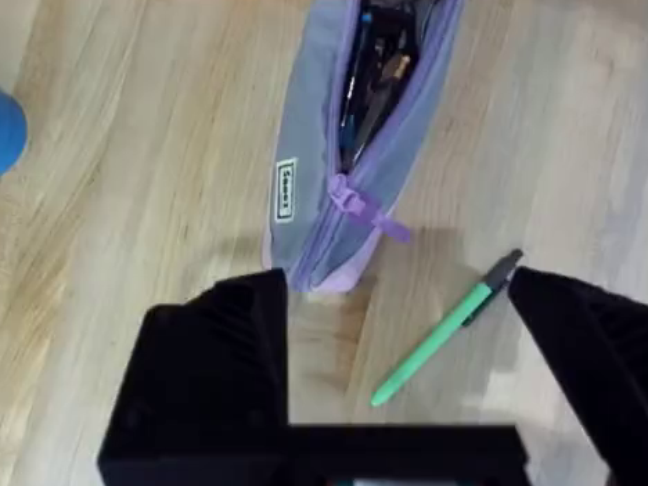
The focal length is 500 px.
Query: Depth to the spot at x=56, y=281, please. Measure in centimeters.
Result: 37.9 centimeters
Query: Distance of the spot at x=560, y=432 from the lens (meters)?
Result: 0.353 meters
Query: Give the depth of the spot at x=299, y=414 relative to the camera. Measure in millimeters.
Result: 363 millimeters
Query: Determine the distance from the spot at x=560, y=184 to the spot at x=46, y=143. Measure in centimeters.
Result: 38.9 centimeters
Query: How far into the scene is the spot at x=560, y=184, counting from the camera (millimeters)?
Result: 366 millimeters
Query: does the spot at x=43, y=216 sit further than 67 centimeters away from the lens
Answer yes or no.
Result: no
